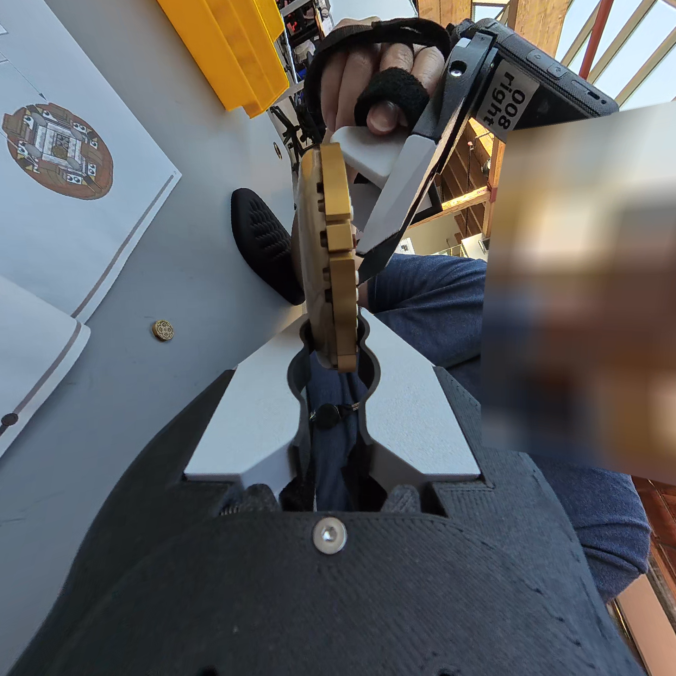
Would you say the small gold round tile at column 163, row 330 lies more than 10 inches from where the camera is? Nope
Work out how far the open instruction booklet at column 73, row 182 is from the small gold round tile at column 163, row 330. Best guess: 4.1 inches.
State how much farther from the camera pixel column 256, row 247 is than the model at column 331, row 255. It's 10.5 inches deeper.
From this vantage point, how far off is pixel column 76, row 118? Pixel column 76, row 118 sits about 7.5 inches away.
From the camera, how far is the open instruction booklet at column 73, row 182? 7.0 inches.
How far into the scene is pixel column 420, row 333, counting from the camera? Looks like 16.1 inches.
How do pixel column 10, row 587 and pixel column 300, row 455 compare, which is closer to the camera? The nearer one is pixel column 300, row 455.
